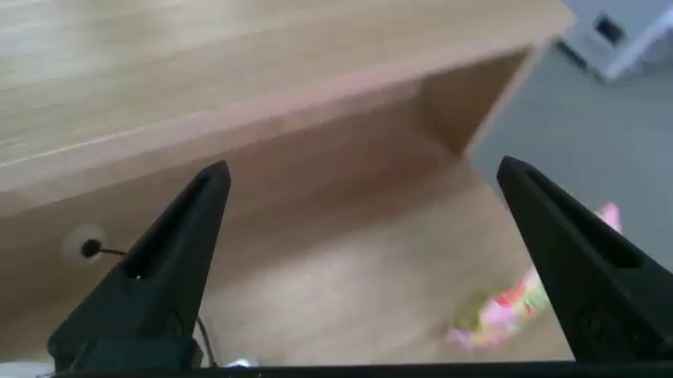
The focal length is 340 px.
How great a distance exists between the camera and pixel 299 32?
30.2cm

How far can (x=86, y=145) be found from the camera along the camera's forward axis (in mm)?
228

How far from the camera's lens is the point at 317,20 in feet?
1.03

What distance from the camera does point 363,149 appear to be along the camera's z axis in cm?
57.4

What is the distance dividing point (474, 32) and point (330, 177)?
289 millimetres

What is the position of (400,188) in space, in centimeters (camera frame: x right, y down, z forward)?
(10.6, -0.1, 54.3)

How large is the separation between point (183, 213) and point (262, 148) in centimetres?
47.9

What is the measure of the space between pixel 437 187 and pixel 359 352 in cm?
27.5

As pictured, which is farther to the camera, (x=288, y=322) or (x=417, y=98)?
(x=417, y=98)

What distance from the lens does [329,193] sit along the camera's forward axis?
1.731 ft

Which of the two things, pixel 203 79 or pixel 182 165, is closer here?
pixel 203 79

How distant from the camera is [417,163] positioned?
1.867ft

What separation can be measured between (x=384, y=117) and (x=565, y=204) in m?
0.54

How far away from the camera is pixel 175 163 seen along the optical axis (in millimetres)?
534

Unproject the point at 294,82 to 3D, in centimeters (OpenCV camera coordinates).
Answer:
(-3.0, -8.4, 27.0)

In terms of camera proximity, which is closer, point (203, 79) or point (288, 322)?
point (203, 79)

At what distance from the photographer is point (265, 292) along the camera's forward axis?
449 millimetres
